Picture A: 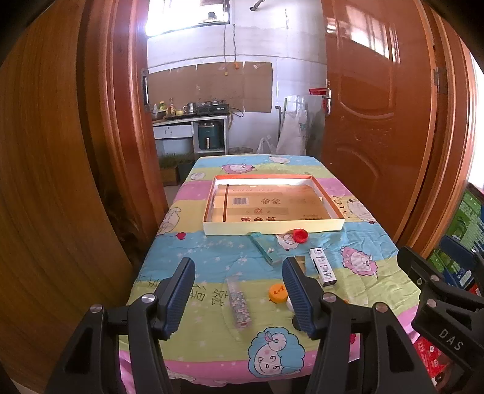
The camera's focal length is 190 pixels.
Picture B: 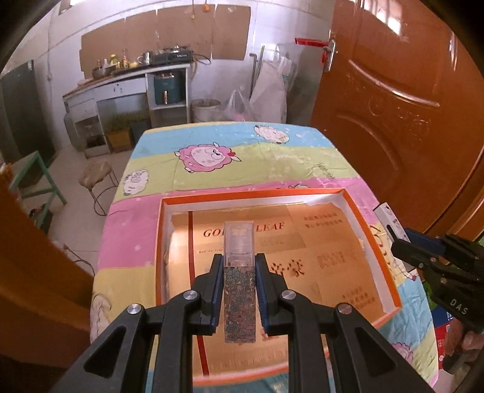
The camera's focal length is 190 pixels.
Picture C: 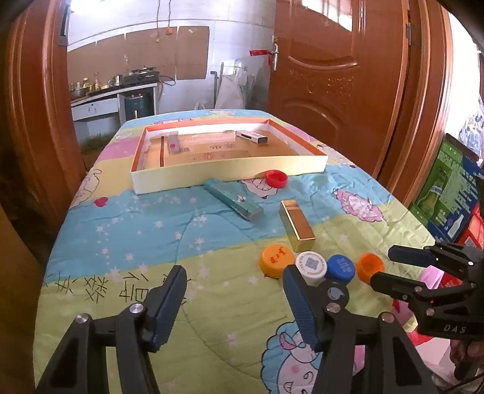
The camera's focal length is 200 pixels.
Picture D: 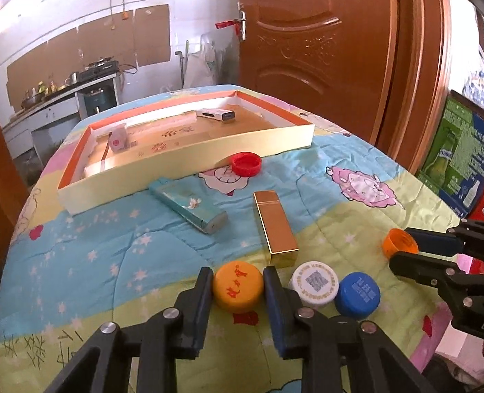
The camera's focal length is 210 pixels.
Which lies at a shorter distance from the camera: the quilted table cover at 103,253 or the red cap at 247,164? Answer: The quilted table cover
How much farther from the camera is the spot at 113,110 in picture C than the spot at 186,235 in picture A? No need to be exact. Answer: 95 cm
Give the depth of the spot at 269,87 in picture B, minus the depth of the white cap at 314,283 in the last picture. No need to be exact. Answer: 101 cm
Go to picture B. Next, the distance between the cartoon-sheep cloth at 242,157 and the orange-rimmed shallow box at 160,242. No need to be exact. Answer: 24 cm
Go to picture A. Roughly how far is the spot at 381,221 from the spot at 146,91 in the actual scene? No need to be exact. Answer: 93 cm
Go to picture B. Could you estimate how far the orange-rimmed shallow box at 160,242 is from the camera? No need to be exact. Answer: 21 cm
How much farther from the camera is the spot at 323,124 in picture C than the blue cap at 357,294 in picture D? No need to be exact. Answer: 67 cm
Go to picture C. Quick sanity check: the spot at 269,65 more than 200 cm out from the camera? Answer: No
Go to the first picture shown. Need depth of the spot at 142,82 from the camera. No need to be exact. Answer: 29 cm
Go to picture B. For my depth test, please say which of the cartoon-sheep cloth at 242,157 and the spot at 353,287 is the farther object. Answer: The cartoon-sheep cloth at 242,157
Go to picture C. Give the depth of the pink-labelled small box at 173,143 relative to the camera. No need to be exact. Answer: 33 cm
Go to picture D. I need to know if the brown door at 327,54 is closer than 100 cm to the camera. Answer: Yes
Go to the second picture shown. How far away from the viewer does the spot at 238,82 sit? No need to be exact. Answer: 155 cm
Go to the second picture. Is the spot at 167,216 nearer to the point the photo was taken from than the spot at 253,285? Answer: No
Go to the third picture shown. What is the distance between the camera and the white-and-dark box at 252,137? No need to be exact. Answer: 38 cm
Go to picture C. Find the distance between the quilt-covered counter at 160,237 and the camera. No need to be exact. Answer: 18 cm
